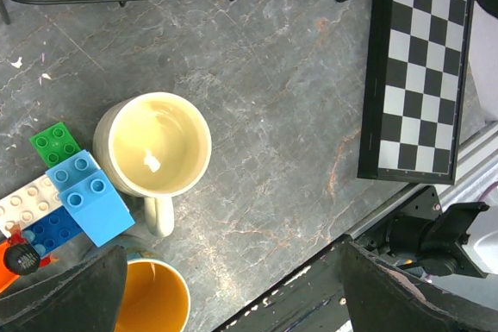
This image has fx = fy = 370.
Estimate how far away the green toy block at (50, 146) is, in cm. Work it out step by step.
Physical size ~ 3.0 cm
Edges: (39, 153), (69, 135)
Size in the image = sqrt((69 - 39)**2 + (153 - 135)**2) = 35 px
Distance from the camera = focal length * physical size / size in the image = 370 * 3.0 / 35 = 31.7 cm
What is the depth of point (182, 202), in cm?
42.1
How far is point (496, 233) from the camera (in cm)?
39.2
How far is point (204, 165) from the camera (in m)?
0.339
